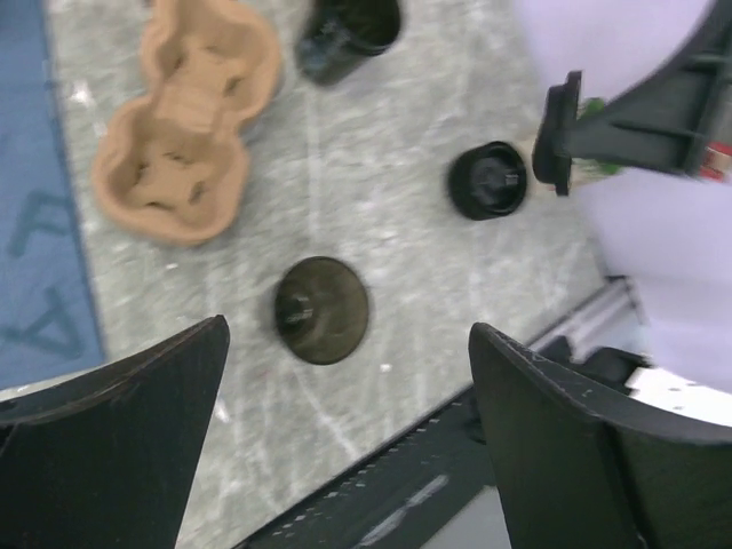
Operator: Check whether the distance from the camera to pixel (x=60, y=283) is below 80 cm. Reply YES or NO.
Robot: YES
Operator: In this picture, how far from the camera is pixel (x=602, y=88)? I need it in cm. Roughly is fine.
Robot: 65 cm
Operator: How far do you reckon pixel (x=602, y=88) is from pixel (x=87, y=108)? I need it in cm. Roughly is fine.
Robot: 65 cm
